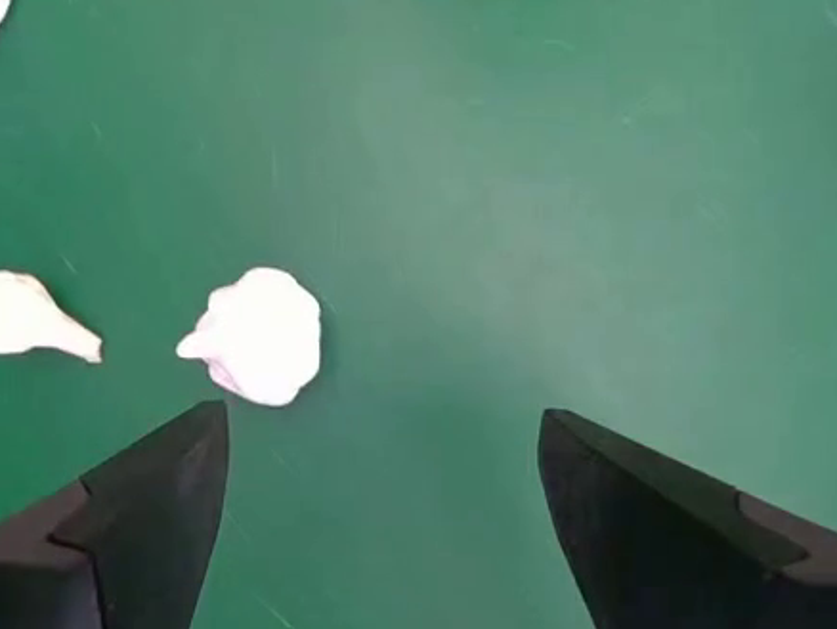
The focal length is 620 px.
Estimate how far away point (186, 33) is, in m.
0.32
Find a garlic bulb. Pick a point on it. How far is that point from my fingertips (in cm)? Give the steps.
Where the fingertips would meet: pixel (390, 428), depth ≈ 10.9 cm
Garlic bulb: pixel (14, 320), depth ≈ 29.0 cm
Forward = object depth - fingertip depth = 29.0 - 10.9 = 18.1 cm
Right of the fingertips ≈ -15.9 cm
Down from the fingertips ≈ -2.0 cm
Straight-line distance = √(forward² + right² + down²) = √(18.1² + (-15.9)² + (-2.0)²) = 24.2 cm
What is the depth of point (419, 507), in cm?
27.9
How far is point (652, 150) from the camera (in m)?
0.27
